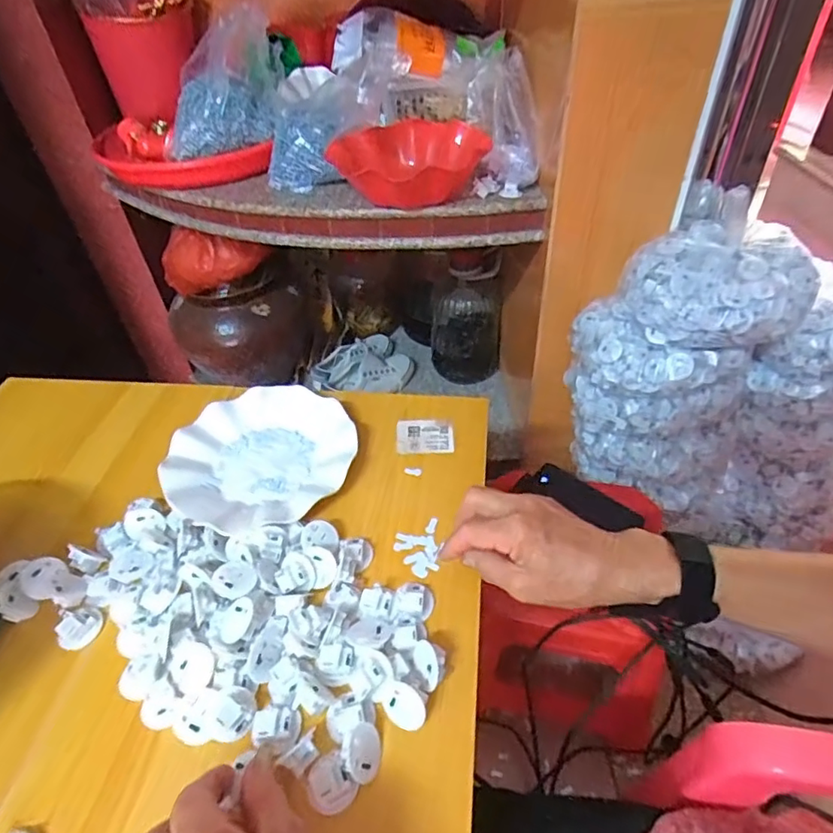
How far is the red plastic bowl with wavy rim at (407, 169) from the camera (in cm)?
80.4
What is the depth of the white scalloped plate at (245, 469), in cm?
54.7
